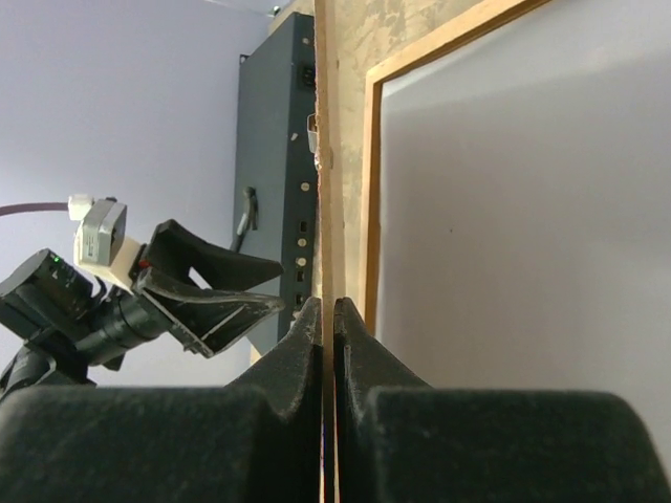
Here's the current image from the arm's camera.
I want to know how far point x=300, y=221 is from the camera.
a) 254.4 centimetres b) 26.6 centimetres c) 119.8 centimetres d) 56.4 centimetres
=> d)
From where the camera stands, is point x=328, y=254 or point x=353, y=193 closer?
a) point x=328, y=254 b) point x=353, y=193
=> a)
How much more depth does point x=195, y=228 have than point x=363, y=63?
a) 16.4 centimetres b) 35.9 centimetres
=> b)
How far away from the viewer does point x=102, y=376 sit?
a) 141.6 centimetres b) 80.0 centimetres
=> b)
depth from camera for point x=57, y=170
a) 33.4 centimetres b) 49.2 centimetres c) 72.4 centimetres d) 22.7 centimetres
=> c)
